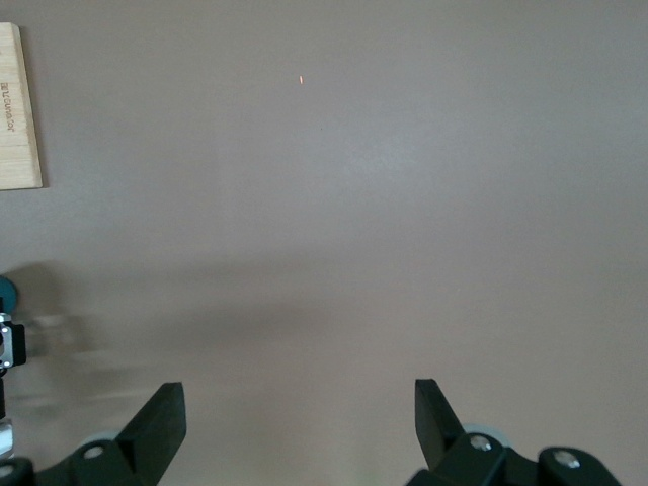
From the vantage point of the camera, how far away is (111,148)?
603mm

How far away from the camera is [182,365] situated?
0.644m

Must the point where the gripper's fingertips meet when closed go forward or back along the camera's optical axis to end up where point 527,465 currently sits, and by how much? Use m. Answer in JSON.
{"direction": "back", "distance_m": 0.062}

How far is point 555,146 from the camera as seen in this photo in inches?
23.84

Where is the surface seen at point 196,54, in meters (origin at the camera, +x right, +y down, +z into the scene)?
(-0.196, -0.288, 0.587)

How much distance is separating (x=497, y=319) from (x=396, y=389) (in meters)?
0.202

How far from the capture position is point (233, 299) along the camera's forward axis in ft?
2.074

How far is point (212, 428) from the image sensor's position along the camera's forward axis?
658 mm

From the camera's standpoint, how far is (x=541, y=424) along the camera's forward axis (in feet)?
2.164

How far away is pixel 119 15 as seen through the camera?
0.580 meters

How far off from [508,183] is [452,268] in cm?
16.0

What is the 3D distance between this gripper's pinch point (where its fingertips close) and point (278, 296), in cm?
47.3

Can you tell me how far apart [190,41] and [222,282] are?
0.373 m

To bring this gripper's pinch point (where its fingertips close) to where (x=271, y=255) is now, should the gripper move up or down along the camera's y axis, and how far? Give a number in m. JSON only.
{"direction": "up", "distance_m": 0.042}

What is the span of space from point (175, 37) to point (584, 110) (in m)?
0.635

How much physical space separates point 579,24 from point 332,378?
668 mm

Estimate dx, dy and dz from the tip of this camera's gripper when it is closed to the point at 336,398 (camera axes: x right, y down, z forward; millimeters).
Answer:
(28, 197, 489)

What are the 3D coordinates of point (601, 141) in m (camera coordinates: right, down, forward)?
(0.429, -0.161, 0.605)

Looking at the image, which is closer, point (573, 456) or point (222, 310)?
point (573, 456)

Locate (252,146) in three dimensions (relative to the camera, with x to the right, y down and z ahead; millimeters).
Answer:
(-114, -152, 604)

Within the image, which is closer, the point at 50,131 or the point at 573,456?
the point at 573,456

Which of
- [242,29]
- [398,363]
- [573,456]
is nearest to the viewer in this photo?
[573,456]

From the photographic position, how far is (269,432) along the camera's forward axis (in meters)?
0.659

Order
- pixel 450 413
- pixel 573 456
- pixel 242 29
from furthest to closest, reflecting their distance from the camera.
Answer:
1. pixel 242 29
2. pixel 450 413
3. pixel 573 456

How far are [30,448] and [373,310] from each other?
0.625 m

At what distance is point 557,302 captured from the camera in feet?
2.083
